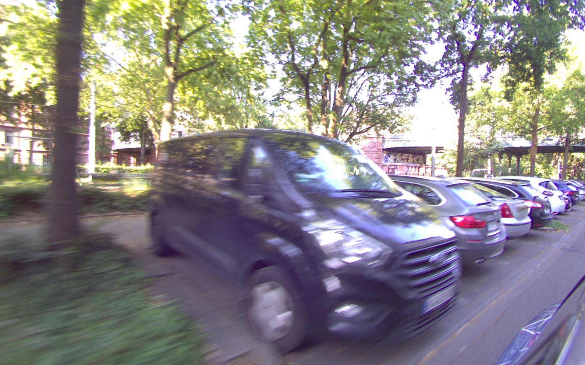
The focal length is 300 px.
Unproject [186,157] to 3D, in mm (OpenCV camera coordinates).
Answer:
(-1424, -295, 4209)

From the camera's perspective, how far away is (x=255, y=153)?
4031 millimetres

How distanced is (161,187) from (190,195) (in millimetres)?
1277

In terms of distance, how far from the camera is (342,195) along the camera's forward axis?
2.53m

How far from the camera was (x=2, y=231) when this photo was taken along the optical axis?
331cm

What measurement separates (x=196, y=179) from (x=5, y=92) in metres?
38.4

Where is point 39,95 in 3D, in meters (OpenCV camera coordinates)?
(-25.15, -8.12, 30.52)

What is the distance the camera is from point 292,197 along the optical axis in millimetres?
2469

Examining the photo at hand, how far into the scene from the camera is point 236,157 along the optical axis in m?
3.62

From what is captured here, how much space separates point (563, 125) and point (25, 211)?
89.7 feet

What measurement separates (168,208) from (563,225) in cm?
1120

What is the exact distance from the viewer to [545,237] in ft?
25.6

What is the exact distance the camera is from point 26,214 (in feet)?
23.9

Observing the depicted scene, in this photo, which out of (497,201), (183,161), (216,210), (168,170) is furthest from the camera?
(497,201)

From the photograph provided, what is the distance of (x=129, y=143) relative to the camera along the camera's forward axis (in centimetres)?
4210

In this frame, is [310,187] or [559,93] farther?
[559,93]

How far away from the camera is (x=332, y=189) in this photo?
2.64m

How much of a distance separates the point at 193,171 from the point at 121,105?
91.7 feet

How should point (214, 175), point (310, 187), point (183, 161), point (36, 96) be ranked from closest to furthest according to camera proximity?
point (310, 187), point (214, 175), point (183, 161), point (36, 96)

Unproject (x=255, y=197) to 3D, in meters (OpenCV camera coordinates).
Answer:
(-0.30, 0.16, 2.69)

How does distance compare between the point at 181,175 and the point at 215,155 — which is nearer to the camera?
the point at 215,155

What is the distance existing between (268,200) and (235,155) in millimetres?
1054

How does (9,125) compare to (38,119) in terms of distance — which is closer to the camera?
(38,119)
